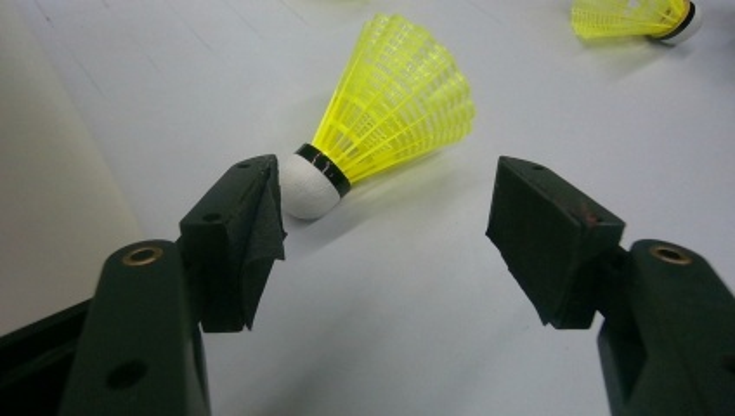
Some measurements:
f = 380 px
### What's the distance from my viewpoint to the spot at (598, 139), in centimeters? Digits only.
21.2

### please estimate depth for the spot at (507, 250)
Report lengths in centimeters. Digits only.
10.3

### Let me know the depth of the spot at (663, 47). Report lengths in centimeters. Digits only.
27.7

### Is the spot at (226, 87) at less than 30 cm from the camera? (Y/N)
Y

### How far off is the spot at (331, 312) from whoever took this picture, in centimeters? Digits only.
13.9

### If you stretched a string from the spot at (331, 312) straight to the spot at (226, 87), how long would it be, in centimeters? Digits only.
13.1

